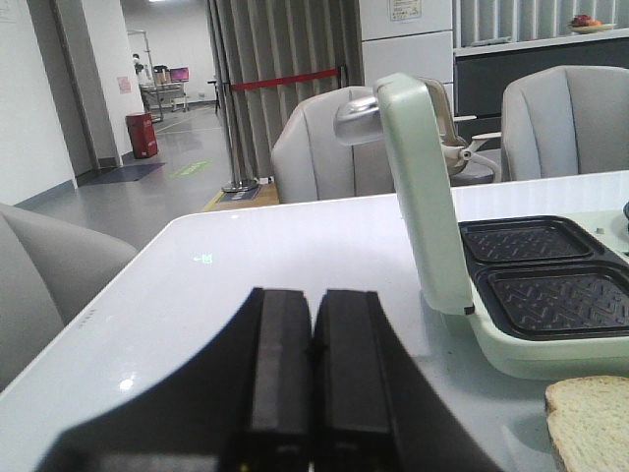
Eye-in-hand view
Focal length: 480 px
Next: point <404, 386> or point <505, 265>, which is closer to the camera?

point <404, 386>

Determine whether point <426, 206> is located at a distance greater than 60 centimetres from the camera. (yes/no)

no

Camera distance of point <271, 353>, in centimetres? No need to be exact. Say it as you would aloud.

nine centimetres

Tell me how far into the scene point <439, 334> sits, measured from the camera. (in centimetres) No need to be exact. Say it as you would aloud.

forty-eight centimetres

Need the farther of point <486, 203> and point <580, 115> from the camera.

point <580, 115>

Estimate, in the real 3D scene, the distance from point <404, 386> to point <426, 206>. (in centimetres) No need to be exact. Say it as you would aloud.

twenty-five centimetres

